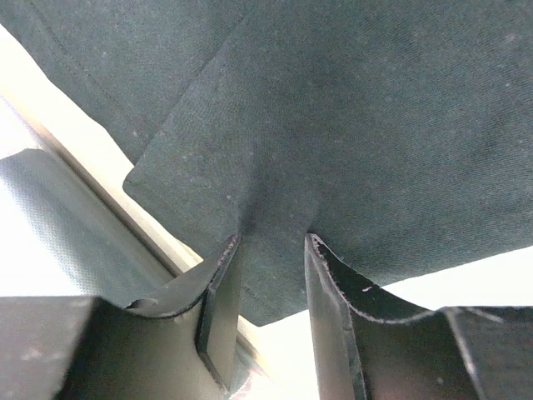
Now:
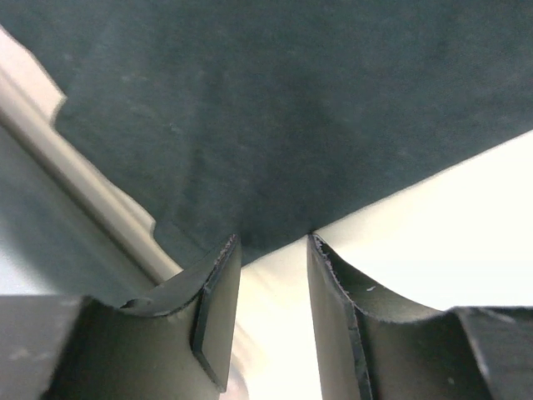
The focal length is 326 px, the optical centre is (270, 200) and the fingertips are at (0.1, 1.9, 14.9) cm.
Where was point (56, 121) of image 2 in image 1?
[125, 186]
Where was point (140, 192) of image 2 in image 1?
[199, 245]
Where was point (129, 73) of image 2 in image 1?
[188, 153]
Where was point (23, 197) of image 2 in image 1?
[99, 242]
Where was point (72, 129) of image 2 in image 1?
[140, 193]
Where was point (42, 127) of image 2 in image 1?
[115, 185]
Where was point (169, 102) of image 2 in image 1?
[223, 176]
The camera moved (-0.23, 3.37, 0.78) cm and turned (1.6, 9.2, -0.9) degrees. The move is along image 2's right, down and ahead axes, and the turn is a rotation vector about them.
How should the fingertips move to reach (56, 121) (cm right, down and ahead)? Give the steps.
In image 1: (125, 186)
Lens distortion: small
Without the rotation = (125, 186) rotated by (-1.6, -9.2, 0.9) degrees = (57, 191)
Shift in y = 191 - 121 = 70 px
Pixels from centre = 191 - 200 = -9 px
Depth = (focal length * move down - pixels from centre * move ahead) / shift = (326 * 3.37 - (-9) * 0.78) / 70 = (1098.62 - (-7.02)) / 70 = 1105.64 / 70 = 15.8 cm
Right of the camera: about -10.5 cm
Down from the camera: about -3.9 cm
Offset = (right, down, depth) - fingertips = (-10.5, -3.9, 15.8) - (0.1, 1.9, 14.9) = (-10.6, -5.8, 0.9) cm
If I closed now, would that point be between the fingertips? no
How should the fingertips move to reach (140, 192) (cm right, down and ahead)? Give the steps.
In image 1: (199, 245)
Lens distortion: small
Without the rotation = (199, 245) rotated by (-1.6, -9.2, 0.9) degrees = (140, 255)
Shift in y = 255 - 192 = 63 px
Pixels from centre = 255 - 200 = 55 px
Depth = (focal length * move down - pixels from centre * move ahead) / shift = (326 * 3.37 - 55 * 0.78) / 63 = (1098.62 - 42.9) / 63 = 1055.72 / 63 = 16.8 cm
Right of the camera = (x - centre x) * depth / focal length = (140 - 270) * 16.8 / 326 = -6.7 cm
Down from the camera = (y - centre y) * depth / focal length = (192 - 200) * 16.8 / 326 = -0.4 cm
Offset = (right, down, depth) - fingertips = (-6.7, -0.4, 16.8) - (0.1, 1.9, 14.9) = (-6.8, -2.3, 1.9) cm
If I closed now, would that point be between the fingertips? no
